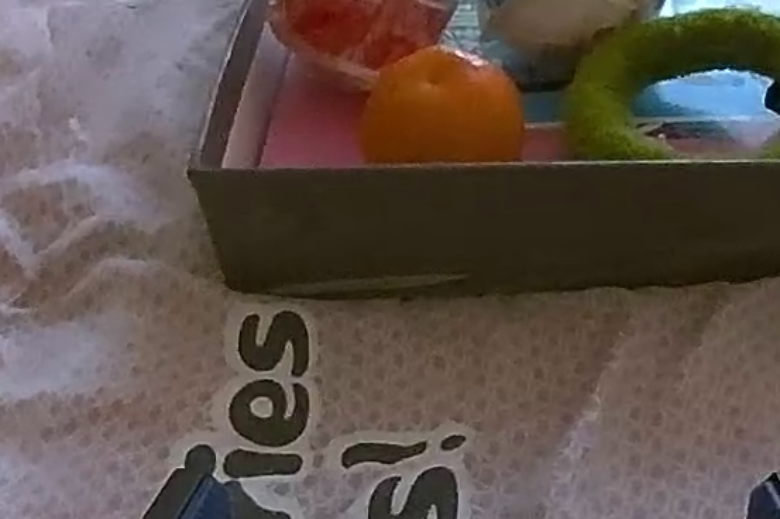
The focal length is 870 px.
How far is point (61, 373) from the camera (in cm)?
17.7
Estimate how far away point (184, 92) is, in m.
0.255
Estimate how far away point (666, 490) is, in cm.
15.8
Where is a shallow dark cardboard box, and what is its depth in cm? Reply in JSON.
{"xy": [531, 226], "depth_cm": 19.2}
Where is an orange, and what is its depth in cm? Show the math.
Position in the image: (437, 106)
Edges: (365, 105), (520, 102)
Size in the image = sqrt((520 - 365)^2 + (105 - 102)^2) = 155 px
True size: about 3.7 cm
Depth = focal length * true size / size in the image = 870 * 3.7 / 155 = 20.8 cm
